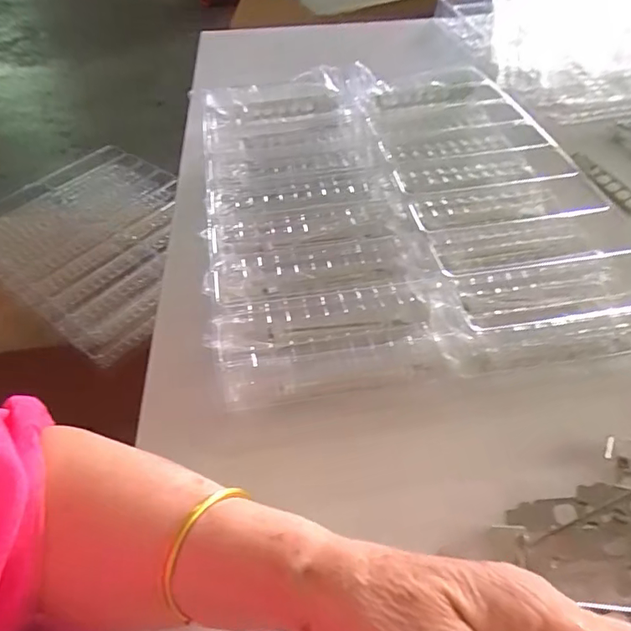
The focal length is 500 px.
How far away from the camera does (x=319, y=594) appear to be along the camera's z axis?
0.202 m

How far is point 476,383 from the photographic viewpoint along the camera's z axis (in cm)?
36.6

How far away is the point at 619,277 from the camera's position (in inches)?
15.95

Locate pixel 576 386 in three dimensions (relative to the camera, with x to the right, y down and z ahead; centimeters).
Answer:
(19.6, 5.3, 37.6)

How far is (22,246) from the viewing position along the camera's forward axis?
0.891 metres

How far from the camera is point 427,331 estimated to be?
1.222ft

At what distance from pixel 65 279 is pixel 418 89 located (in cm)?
60.0

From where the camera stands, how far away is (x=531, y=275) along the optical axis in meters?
0.390

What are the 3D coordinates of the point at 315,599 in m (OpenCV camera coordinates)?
(0.000, 0.115, 0.203)

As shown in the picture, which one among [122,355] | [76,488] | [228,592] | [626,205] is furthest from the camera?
[122,355]

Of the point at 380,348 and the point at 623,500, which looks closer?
the point at 623,500

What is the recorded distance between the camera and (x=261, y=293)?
422mm

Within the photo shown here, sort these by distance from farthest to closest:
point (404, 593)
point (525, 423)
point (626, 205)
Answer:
point (626, 205) → point (525, 423) → point (404, 593)

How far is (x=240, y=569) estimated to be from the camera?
0.764 feet

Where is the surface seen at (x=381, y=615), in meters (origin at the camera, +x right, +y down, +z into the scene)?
(0.023, 0.107, 0.179)

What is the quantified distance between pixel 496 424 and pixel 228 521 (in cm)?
21.1

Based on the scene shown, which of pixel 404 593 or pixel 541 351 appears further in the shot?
pixel 541 351

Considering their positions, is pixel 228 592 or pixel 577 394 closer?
pixel 228 592

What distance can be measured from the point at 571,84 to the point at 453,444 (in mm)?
484

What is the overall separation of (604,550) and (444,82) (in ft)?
1.653

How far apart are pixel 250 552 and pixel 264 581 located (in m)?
0.014

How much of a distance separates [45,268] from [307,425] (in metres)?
0.643

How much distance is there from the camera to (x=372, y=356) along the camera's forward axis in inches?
14.66
